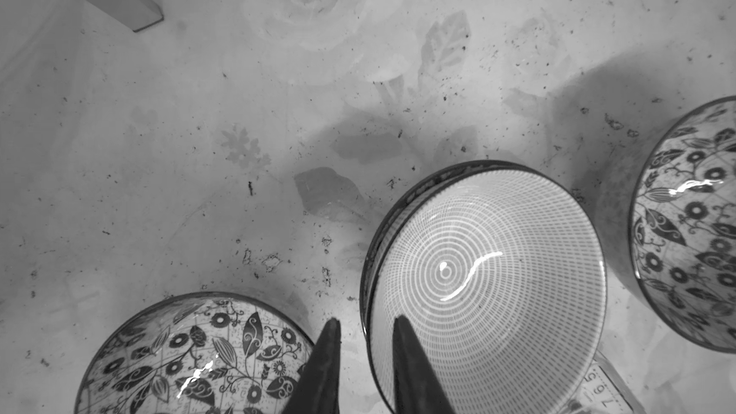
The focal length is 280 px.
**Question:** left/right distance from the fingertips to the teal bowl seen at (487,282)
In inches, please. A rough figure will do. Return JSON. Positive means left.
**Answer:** {"left_in": -3}

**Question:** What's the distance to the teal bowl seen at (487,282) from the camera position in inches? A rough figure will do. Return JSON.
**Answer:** {"estimate_in": 7}

